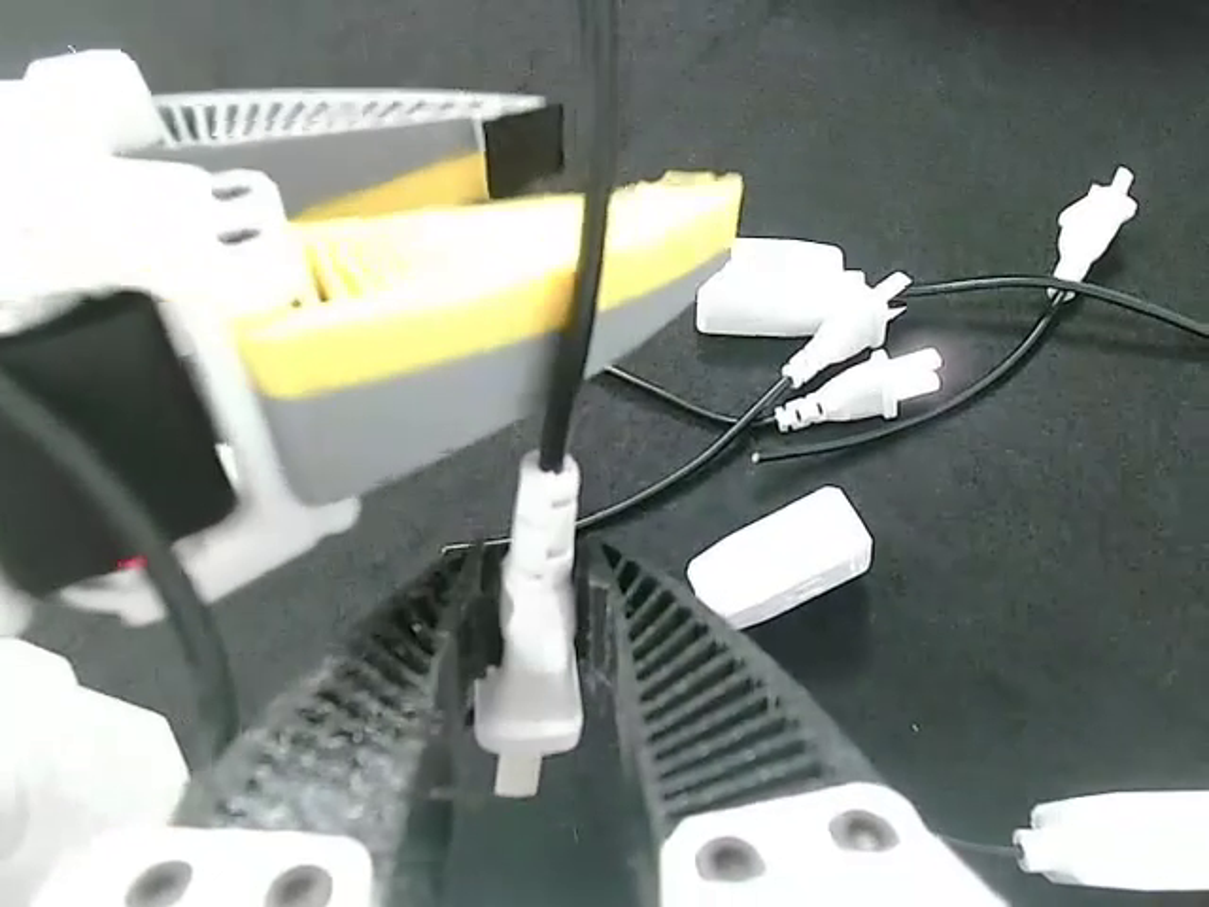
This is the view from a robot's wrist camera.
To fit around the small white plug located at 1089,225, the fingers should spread 0.019 m.
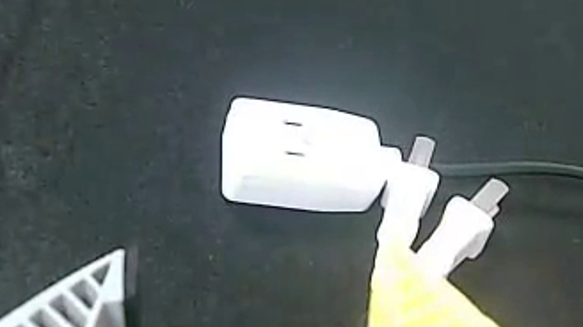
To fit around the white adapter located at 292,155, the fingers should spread 0.032 m.
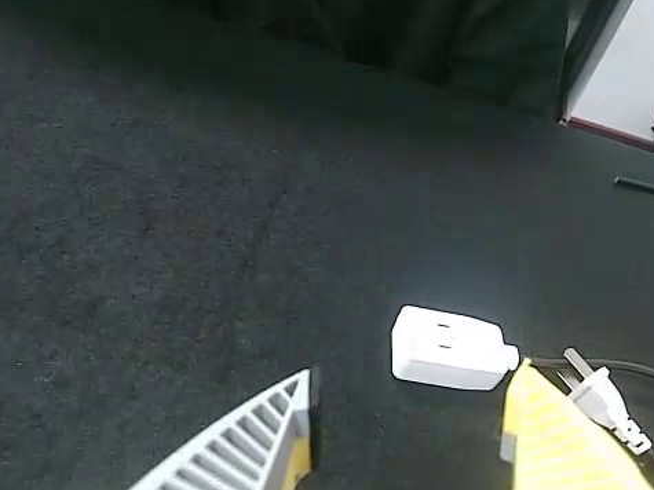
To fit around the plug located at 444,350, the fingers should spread 0.032 m.
